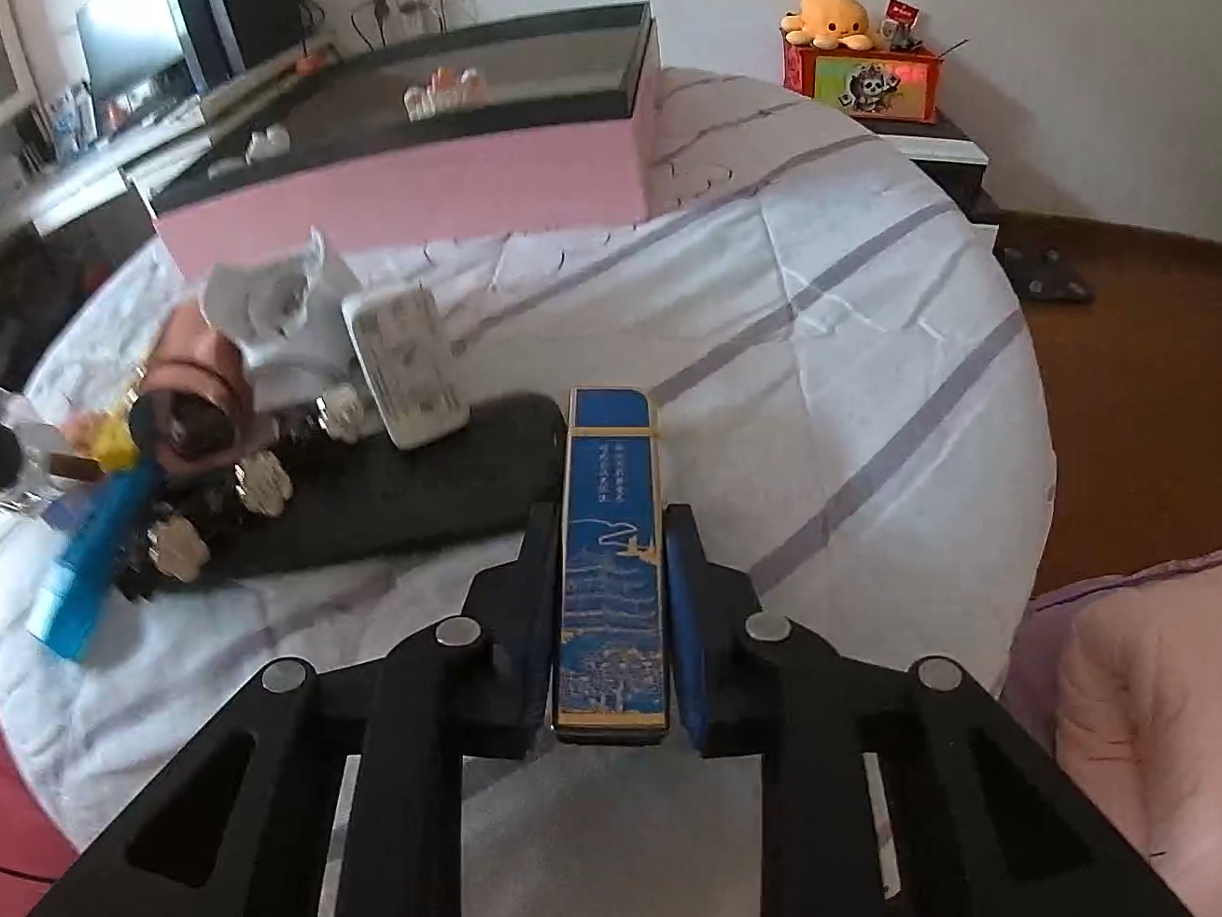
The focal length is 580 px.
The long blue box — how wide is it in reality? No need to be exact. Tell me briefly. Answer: I'd estimate 2cm.
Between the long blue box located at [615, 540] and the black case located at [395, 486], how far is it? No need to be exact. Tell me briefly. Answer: About 7cm apart.
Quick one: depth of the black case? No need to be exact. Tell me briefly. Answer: I'd estimate 14cm.
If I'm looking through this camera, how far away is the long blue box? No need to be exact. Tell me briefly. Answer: Looks like 10cm.
